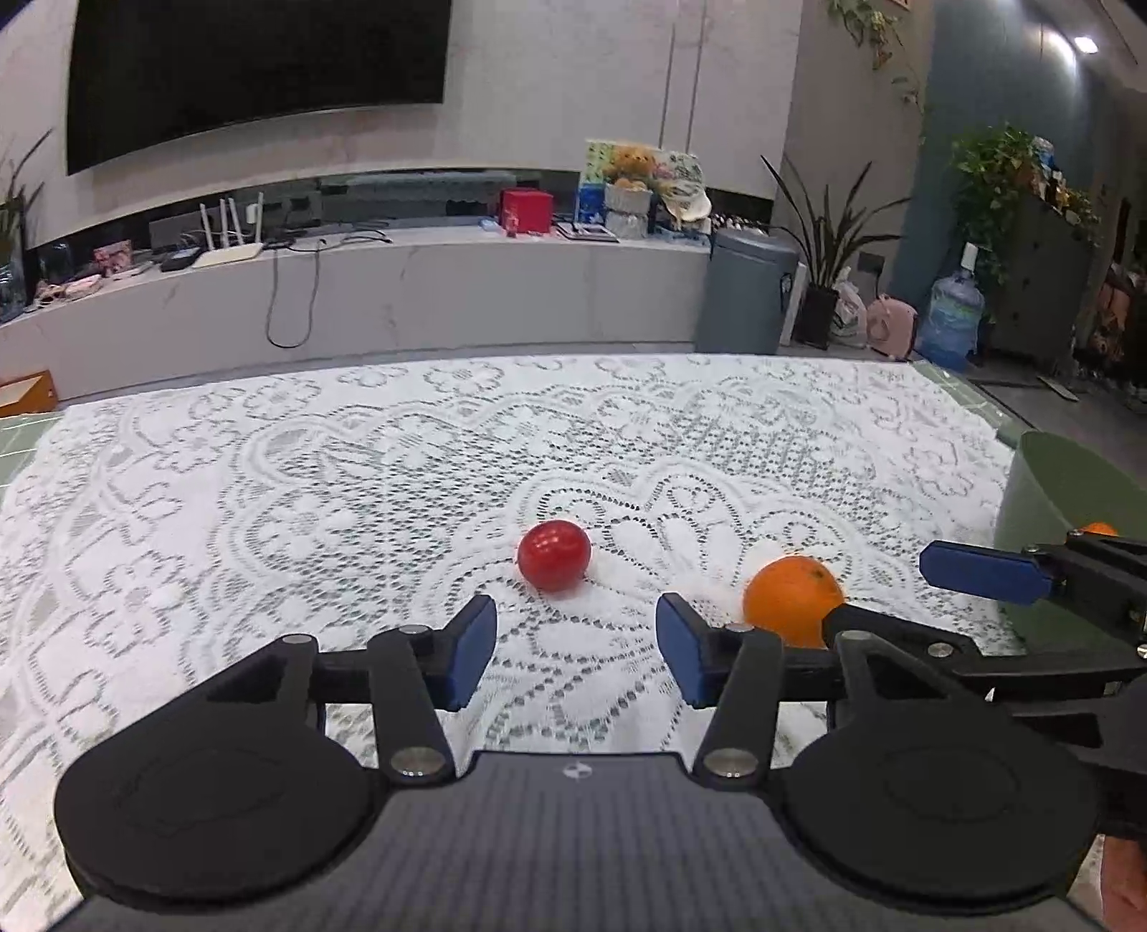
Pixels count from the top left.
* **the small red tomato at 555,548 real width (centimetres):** 3.0
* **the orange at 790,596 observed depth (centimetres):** 19.8
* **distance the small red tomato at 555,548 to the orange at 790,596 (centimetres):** 9.8
